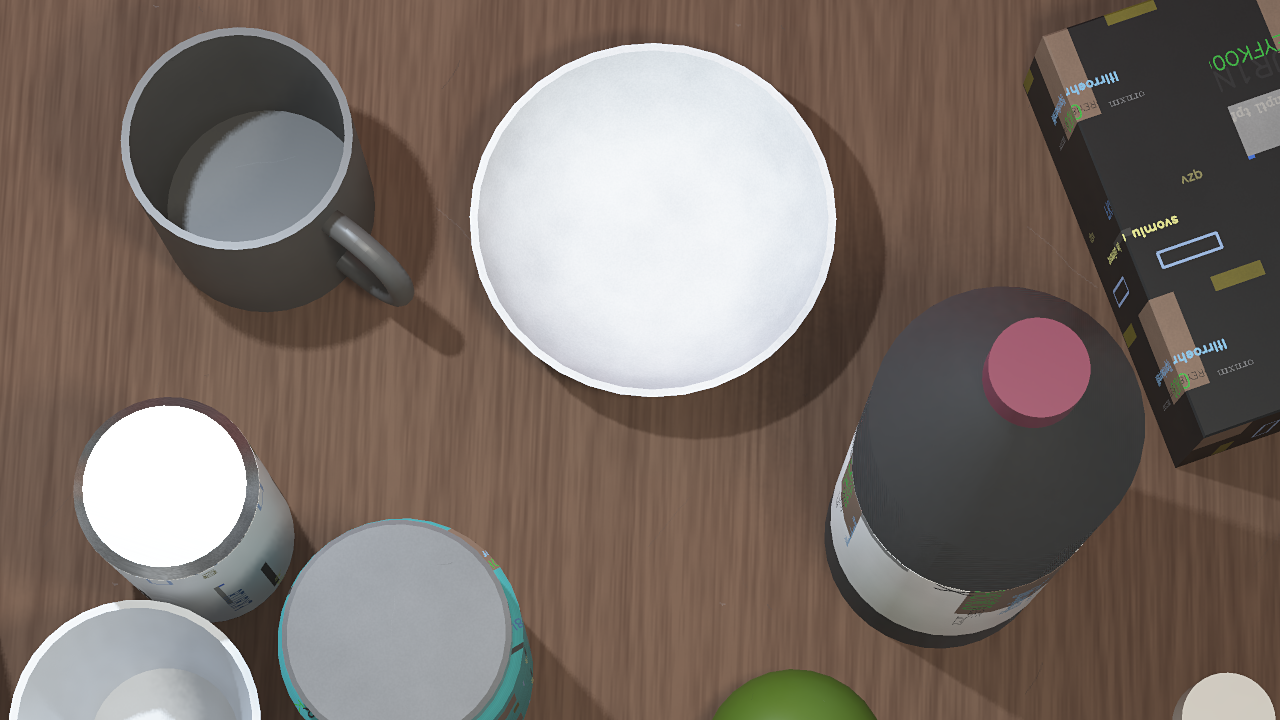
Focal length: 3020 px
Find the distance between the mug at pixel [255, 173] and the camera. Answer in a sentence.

It's roughly 121.7 cm from the lens.

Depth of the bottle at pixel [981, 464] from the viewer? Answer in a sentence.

The camera is 92.2 cm from the bottle at pixel [981, 464].

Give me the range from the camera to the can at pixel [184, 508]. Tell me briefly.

Looks like 106.7 cm.

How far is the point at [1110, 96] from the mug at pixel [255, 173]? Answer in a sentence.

I get 34.1 cm.

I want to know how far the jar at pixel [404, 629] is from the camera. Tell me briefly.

104.8 cm from the camera.

